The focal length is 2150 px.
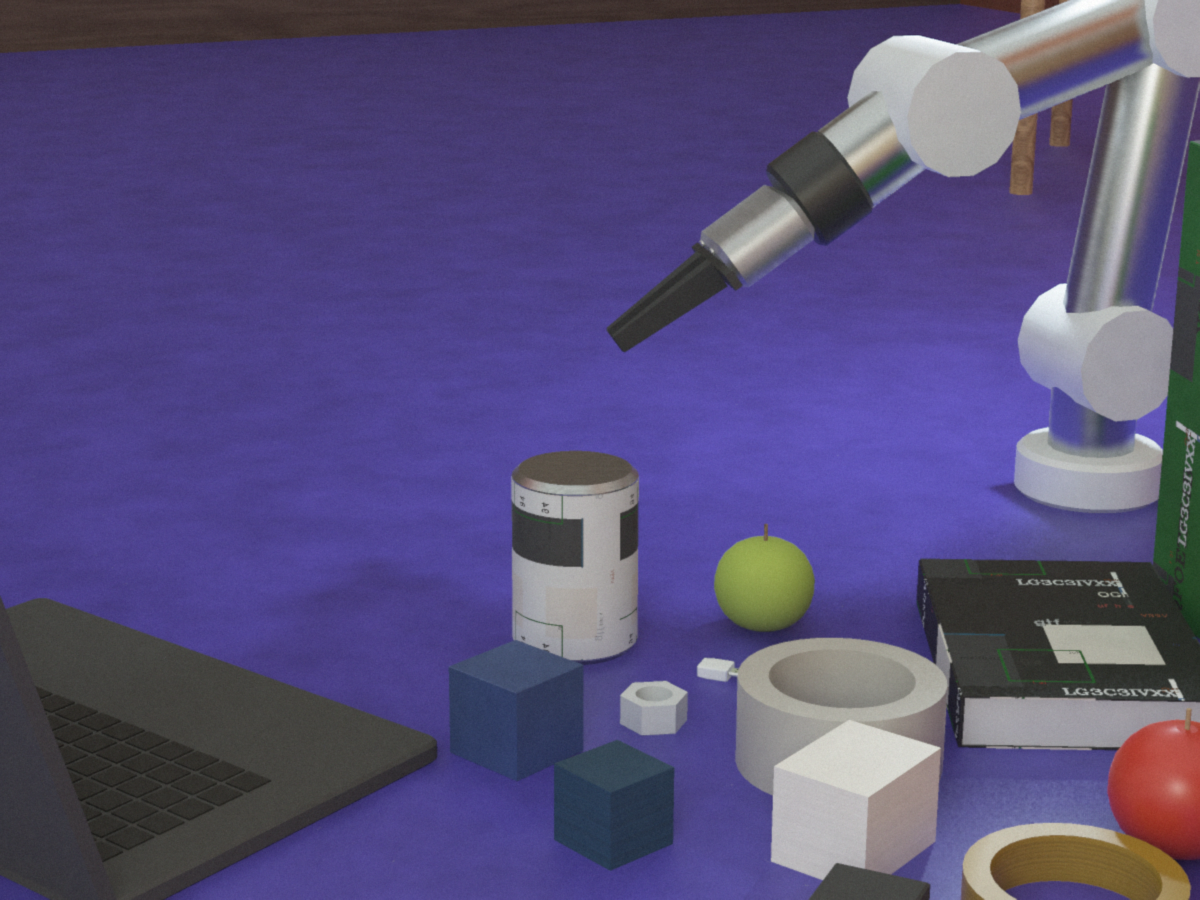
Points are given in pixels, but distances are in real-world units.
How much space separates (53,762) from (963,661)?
0.508 meters

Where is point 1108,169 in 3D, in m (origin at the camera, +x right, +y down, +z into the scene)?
(0.348, -0.192, 1.474)

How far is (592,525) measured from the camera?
1222mm

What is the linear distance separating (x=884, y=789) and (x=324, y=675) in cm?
37.8

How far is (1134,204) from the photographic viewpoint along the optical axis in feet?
4.822

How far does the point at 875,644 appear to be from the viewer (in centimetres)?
115.8

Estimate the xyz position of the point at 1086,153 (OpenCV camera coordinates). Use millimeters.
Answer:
(664, -405, 2940)

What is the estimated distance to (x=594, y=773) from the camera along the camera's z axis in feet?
3.359

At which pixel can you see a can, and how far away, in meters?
(575, 554), 1.226 meters

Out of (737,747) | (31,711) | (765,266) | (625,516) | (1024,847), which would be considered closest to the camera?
(31,711)

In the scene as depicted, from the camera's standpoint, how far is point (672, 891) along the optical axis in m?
0.999

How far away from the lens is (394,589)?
1365 millimetres

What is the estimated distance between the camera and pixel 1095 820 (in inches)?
42.06

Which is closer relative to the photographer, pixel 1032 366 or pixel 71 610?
pixel 71 610

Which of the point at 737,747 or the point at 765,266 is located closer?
the point at 737,747

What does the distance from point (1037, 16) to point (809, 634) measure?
44.3 centimetres

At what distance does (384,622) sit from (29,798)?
1.278 ft

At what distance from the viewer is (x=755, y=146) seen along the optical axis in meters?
2.983
